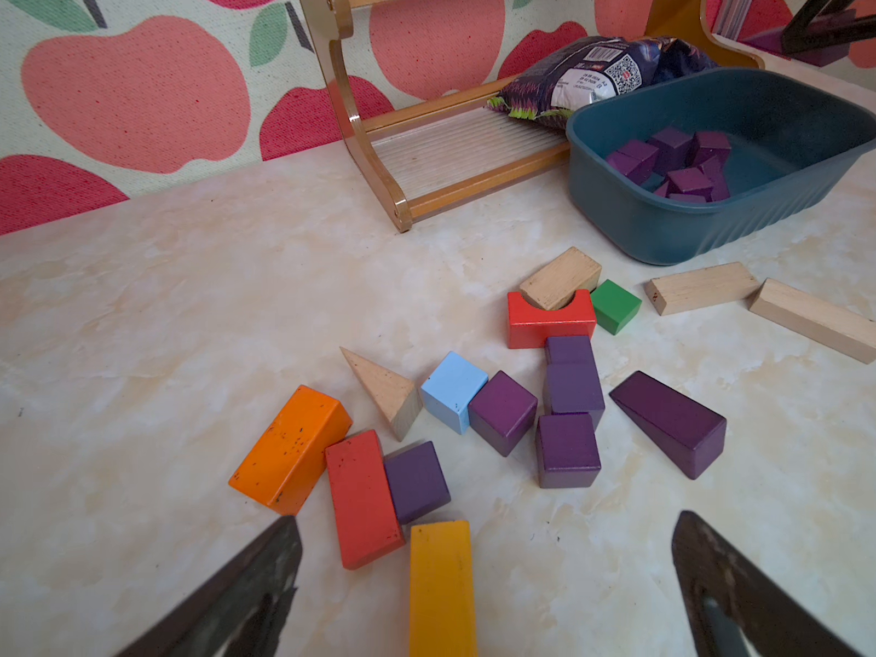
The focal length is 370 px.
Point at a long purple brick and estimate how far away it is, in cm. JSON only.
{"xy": [676, 420], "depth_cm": 21.2}
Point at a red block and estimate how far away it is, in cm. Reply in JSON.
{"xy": [366, 518], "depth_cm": 19.0}
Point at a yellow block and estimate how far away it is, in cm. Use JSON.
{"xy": [442, 621], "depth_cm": 16.3}
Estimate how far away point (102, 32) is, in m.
0.35
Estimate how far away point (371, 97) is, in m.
0.49
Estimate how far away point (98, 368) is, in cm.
27.1
